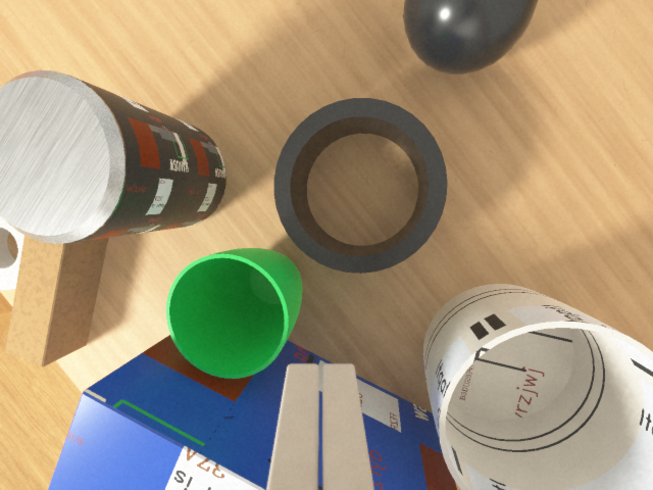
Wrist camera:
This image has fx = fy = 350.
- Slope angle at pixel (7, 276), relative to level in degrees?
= 0
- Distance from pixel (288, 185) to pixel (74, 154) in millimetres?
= 98
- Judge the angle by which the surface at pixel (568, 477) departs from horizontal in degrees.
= 89
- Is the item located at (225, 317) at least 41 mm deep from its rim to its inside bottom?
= Yes
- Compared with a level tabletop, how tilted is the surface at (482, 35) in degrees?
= 50
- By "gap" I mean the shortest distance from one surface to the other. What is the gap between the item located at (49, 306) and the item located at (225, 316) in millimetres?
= 104
